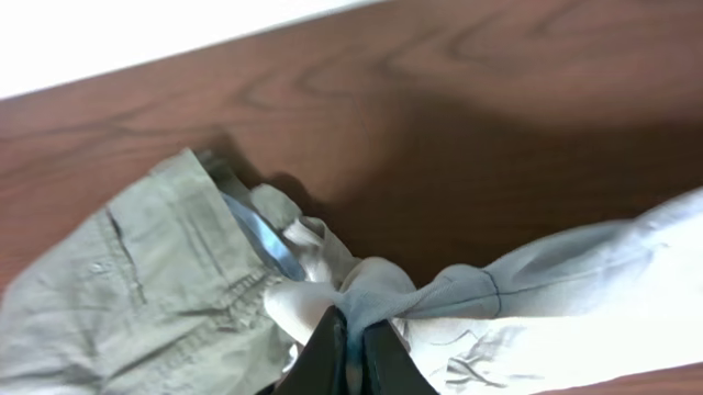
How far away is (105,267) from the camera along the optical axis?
0.341 m

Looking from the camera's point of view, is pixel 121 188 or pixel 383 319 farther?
pixel 121 188

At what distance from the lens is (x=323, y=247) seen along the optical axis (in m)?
0.378

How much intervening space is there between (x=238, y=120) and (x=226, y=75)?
2.98 inches

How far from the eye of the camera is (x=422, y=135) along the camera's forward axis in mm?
437

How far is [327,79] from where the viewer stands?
477mm

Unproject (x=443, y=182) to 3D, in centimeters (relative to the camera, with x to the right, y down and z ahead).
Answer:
(10.4, -1.8, 42.0)

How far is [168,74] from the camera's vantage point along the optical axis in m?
0.523

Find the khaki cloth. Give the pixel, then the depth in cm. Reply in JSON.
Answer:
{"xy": [133, 286], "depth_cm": 33.1}

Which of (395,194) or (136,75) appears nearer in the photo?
(395,194)

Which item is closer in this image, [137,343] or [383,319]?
[383,319]

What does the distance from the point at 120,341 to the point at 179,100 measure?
336mm

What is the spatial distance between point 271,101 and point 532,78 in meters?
0.333

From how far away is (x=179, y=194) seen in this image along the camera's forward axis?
0.368m

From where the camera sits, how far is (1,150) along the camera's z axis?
0.538m

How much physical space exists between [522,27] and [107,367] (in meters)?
0.576

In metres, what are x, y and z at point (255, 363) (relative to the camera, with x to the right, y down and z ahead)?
(-0.090, 0.151, 0.323)

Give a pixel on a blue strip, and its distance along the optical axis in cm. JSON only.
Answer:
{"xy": [261, 233], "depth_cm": 36.6}

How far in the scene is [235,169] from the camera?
469 mm
